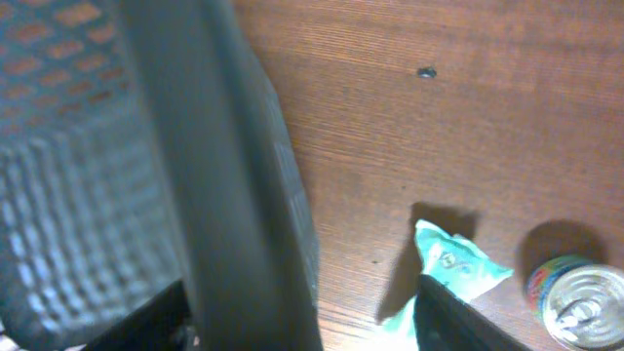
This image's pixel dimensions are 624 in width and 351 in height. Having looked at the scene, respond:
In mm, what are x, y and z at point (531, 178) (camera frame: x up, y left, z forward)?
(-4, -208, 293)

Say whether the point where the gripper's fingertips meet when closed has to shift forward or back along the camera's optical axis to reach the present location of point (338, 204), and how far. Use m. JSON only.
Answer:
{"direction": "forward", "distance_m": 0.227}

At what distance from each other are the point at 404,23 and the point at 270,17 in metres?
0.14

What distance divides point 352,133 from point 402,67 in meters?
0.08

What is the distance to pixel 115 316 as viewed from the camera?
0.34 meters

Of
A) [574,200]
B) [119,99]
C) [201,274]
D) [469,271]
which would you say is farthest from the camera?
[119,99]

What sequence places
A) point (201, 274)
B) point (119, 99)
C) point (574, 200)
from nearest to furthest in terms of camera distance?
1. point (201, 274)
2. point (574, 200)
3. point (119, 99)

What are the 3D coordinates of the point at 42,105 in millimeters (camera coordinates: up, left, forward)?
(73, 285, 335)

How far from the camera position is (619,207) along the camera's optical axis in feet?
0.93

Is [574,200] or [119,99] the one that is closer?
[574,200]

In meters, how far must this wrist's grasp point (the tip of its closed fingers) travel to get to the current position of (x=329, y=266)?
0.24

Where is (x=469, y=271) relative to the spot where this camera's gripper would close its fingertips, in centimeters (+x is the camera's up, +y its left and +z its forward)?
(-4.7, -13.5, 17.0)

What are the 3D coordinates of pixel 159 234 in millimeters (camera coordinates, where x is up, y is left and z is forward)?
(-63, 157, 330)

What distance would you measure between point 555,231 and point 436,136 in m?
0.14

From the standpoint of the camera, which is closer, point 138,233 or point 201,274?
point 201,274

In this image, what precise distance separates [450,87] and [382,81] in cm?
6.5

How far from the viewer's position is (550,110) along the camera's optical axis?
289 millimetres

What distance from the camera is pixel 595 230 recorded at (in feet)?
0.94

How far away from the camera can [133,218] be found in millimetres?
335

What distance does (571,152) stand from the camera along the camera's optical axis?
28.7 cm

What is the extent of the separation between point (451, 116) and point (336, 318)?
0.763 feet

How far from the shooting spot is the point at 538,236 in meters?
0.29

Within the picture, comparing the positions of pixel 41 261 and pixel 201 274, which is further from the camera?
pixel 41 261

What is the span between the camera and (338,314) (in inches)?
12.83

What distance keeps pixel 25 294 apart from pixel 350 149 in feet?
1.30

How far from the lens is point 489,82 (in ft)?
0.97

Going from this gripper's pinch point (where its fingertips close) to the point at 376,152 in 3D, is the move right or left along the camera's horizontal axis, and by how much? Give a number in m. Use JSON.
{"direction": "right", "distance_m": 0.067}
